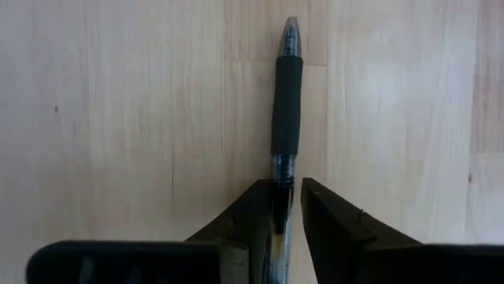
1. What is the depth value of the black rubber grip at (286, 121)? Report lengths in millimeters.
approx. 83 millimeters
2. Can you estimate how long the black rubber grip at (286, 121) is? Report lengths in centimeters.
approx. 3.1 centimeters
